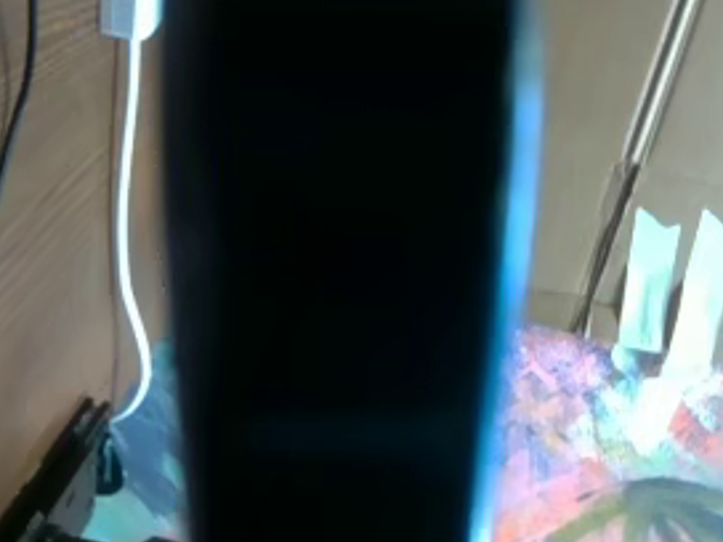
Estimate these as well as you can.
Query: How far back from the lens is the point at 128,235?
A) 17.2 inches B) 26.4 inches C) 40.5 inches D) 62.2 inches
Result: B) 26.4 inches
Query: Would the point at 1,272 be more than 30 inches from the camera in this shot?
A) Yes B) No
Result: B) No
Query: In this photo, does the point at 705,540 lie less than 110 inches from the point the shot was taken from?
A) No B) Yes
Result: B) Yes
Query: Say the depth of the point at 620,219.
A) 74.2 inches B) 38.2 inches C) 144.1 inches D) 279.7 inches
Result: B) 38.2 inches
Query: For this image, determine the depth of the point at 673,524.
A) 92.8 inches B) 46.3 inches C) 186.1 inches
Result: B) 46.3 inches
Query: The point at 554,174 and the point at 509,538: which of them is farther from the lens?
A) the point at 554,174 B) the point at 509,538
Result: B) the point at 509,538
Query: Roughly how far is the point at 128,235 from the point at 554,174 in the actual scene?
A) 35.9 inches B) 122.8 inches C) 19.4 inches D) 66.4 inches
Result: C) 19.4 inches
